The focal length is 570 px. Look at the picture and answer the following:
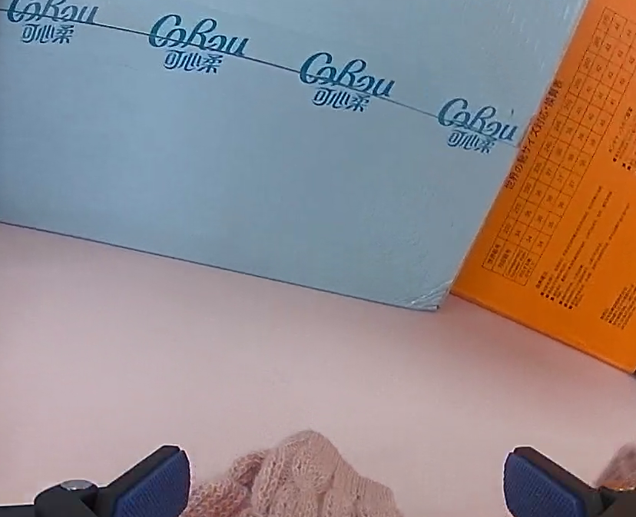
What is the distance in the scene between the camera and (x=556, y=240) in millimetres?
421

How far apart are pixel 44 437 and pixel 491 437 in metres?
0.24

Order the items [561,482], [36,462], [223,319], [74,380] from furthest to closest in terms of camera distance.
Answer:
[223,319] > [74,380] > [36,462] > [561,482]

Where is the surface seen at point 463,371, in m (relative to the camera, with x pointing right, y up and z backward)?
(0.095, -0.073, -0.366)

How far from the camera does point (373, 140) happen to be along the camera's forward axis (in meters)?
0.34

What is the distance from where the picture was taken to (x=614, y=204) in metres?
0.40

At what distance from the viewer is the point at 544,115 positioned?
0.39 metres

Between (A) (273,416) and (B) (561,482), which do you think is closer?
(B) (561,482)

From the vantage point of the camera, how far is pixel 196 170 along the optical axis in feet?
1.11

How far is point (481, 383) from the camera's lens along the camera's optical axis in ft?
1.18

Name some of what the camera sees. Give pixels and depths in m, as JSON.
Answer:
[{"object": "pale blue carton", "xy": [266, 124], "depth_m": 0.330}, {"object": "smooth pink worktop", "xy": [189, 339], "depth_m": 0.305}]

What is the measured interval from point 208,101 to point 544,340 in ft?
1.05

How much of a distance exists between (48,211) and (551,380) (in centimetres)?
36.6

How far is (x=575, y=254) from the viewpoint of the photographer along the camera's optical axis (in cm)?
42.1

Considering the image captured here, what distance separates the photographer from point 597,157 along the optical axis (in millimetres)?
391

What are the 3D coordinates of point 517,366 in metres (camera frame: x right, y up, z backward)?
(0.144, -0.076, -0.394)

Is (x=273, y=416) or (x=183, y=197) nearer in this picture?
(x=273, y=416)

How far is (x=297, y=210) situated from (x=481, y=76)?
14.1 cm
